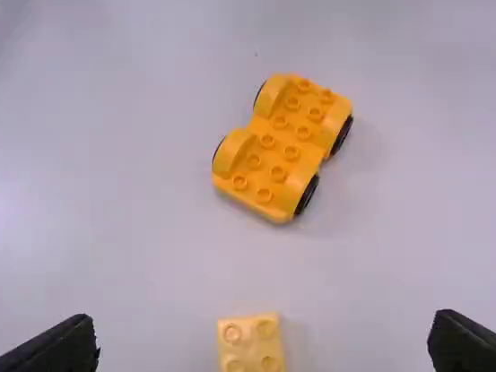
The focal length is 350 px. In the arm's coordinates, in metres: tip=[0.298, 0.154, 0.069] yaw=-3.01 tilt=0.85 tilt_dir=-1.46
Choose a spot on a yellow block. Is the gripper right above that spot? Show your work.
Yellow block: at (254, 366)
Where the gripper would land: (261, 341)
Offset right in the picture ≈ -0.004 m
Offset up in the picture ≈ -0.012 m
Picture right, in the arm's axes = (cos(yaw), sin(yaw)) = (cos(-3.01), sin(-3.01)) = (-0.991, -0.131)
Picture up, in the arm's axes = (-sin(yaw), cos(yaw)) = (0.131, -0.991)
Move = offset right × picture right + offset up × picture up = -0.004 × (-0.991, -0.131) + (-0.012) × (0.131, -0.991) = (0.002, 0.012) m
New position = tip + move = (0.298, 0.154) + (0.002, 0.012) = (0.300, 0.166) m
Length of the move = √(0.002² + 0.012²) = 0.012 m
Lined up (within 0.02 m)? 0.012 < 0.02, so yes
